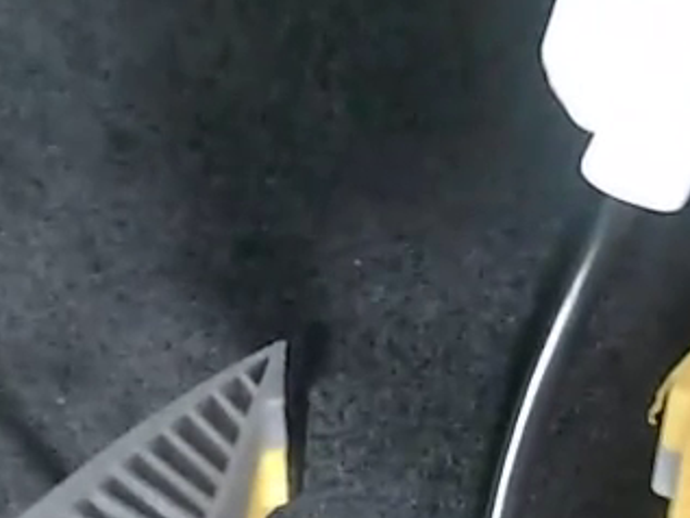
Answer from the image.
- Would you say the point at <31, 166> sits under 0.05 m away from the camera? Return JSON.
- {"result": false}
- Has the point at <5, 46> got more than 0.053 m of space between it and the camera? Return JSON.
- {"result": true}
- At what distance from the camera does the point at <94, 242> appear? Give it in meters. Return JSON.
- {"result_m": 0.121}
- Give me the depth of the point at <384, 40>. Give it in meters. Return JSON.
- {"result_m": 0.109}
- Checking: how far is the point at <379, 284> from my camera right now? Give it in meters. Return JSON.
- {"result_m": 0.123}
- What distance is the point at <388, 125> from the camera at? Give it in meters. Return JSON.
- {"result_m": 0.114}
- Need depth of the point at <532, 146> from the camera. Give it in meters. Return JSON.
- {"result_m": 0.115}
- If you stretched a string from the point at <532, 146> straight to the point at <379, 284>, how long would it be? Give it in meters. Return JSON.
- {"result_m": 0.025}
